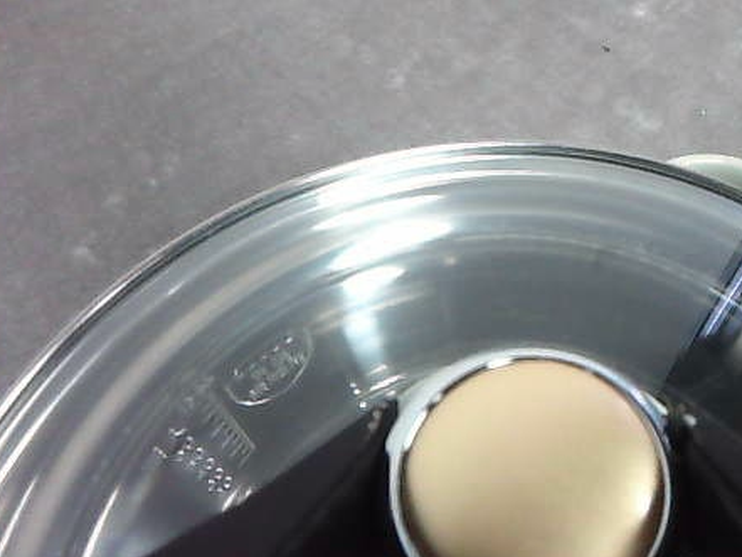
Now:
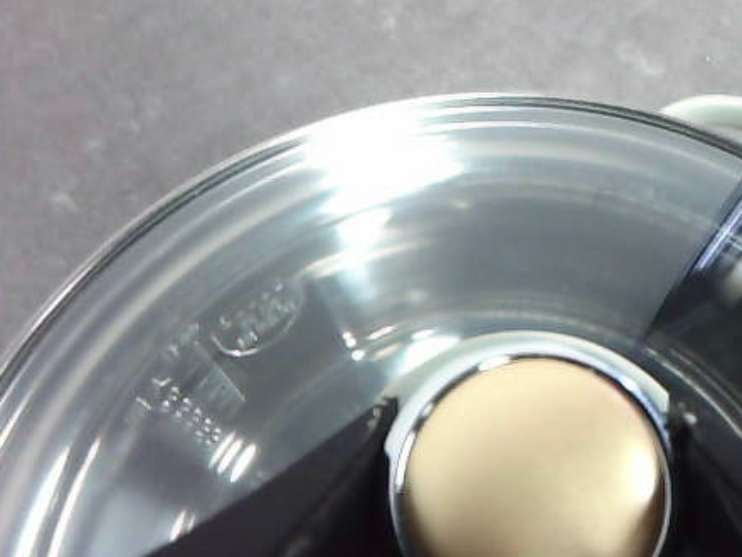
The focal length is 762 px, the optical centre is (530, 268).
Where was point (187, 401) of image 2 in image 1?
[201, 450]
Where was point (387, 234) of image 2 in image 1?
[397, 284]
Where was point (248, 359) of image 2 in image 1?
[259, 409]
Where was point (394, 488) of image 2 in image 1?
moved
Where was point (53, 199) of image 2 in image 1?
[74, 252]
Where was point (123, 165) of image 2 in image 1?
[142, 220]
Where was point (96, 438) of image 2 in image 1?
[114, 489]
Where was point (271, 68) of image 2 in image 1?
[285, 125]
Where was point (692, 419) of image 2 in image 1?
on the gripper
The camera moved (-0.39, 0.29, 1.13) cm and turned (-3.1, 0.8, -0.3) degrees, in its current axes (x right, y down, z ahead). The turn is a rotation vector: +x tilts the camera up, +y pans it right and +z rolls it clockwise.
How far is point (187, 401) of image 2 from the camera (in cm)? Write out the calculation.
In image 1: (201, 450)
Lens distortion: small
Corrected for the turn = (201, 450) rotated by (3.1, -0.8, 0.3) degrees = (191, 406)
Shift in y = 406 - 401 = 5 px, too small to triangulate
Estimated depth: about 19.1 cm
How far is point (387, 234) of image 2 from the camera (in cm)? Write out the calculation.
In image 1: (397, 284)
Lens distortion: small
Corrected for the turn = (397, 284) rotated by (3.1, -0.8, 0.3) degrees = (386, 242)
Shift in y = 242 - 234 = 8 px, too small to triangulate
Estimated depth: about 21.2 cm
